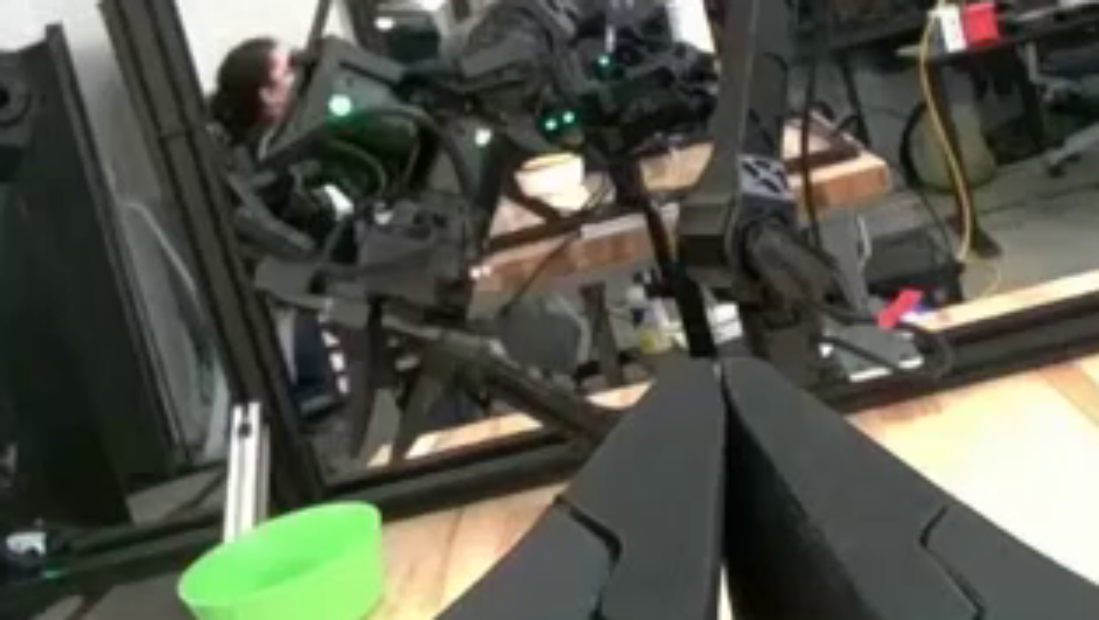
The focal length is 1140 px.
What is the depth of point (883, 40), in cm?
370.8
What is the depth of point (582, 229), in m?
1.763
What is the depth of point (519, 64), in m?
0.660
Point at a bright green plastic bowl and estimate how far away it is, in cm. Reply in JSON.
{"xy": [278, 590], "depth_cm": 60.6}
